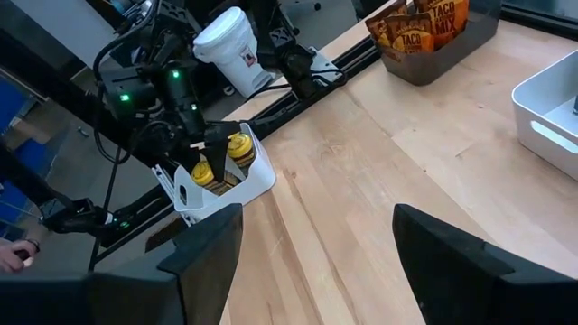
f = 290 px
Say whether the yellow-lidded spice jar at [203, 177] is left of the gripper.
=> Yes
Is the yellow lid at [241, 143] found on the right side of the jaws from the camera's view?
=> No
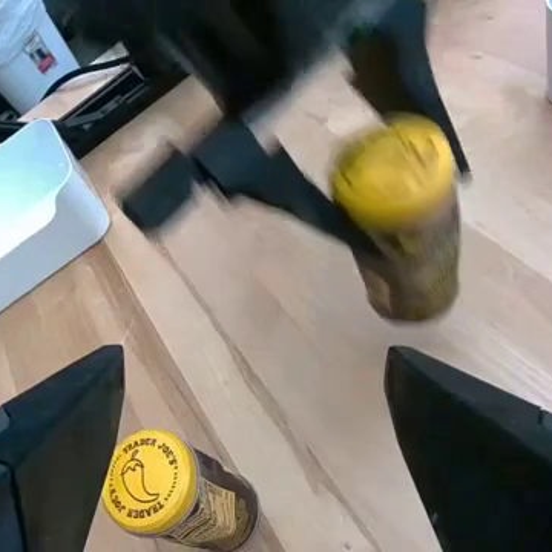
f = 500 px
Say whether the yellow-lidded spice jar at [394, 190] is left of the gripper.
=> No
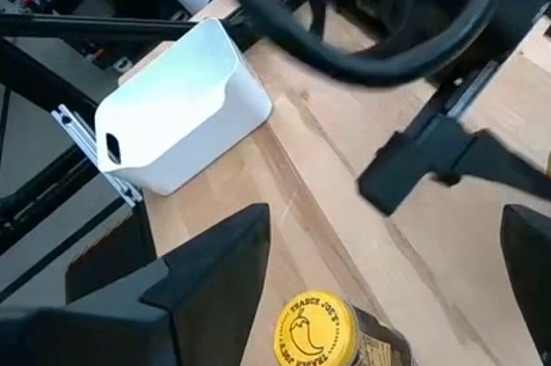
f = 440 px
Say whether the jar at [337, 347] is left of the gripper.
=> Yes
